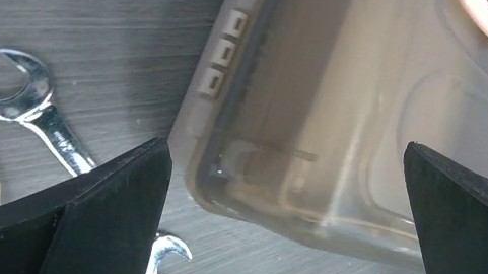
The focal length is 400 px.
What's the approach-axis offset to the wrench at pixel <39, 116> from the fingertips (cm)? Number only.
8.9
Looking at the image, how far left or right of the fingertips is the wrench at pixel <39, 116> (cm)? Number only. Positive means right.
-18.0
